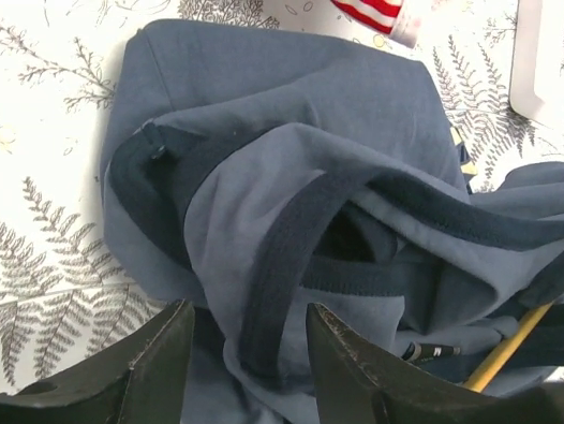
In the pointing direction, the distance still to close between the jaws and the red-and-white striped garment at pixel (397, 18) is 11.0 cm.
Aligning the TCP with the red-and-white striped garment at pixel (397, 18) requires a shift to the right.
